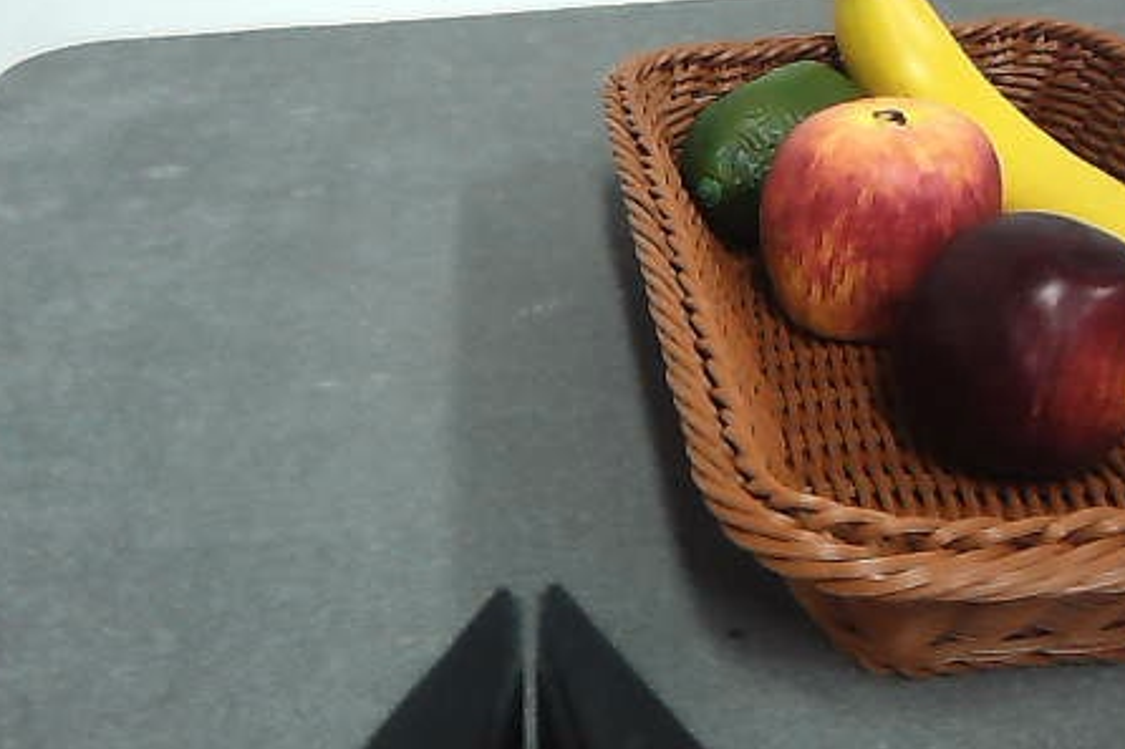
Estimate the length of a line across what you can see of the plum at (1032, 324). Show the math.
True size ≈ 6.8 cm
Edges: (982, 476), (1067, 220)
Apparent size = √((1067 − 982)² + (476 − 220)²) = 270 px
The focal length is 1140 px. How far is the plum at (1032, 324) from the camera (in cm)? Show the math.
Depth = focal length × true size / apparent size = 1140 × 6.8 / 270 = 28.7 cm
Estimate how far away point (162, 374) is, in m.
0.388
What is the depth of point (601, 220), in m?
0.465
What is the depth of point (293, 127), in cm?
57.4
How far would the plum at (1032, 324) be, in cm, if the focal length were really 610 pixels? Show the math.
Depth = focal length × true size / apparent size = 610 × 6.8 / 270 = 15.4 cm
